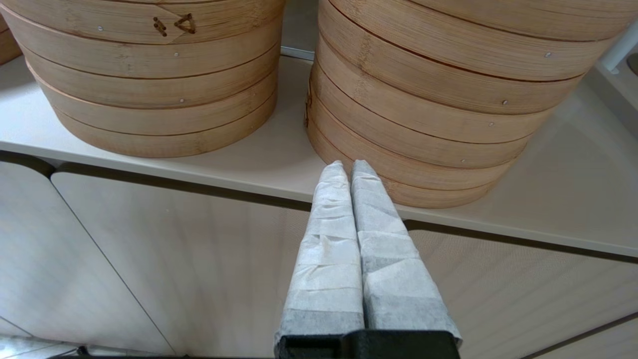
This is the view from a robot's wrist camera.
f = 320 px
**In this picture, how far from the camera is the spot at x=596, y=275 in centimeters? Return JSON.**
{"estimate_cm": 44.7}

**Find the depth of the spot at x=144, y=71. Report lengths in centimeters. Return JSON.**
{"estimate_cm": 29.0}

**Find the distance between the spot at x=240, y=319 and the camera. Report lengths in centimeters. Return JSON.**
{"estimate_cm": 71.4}

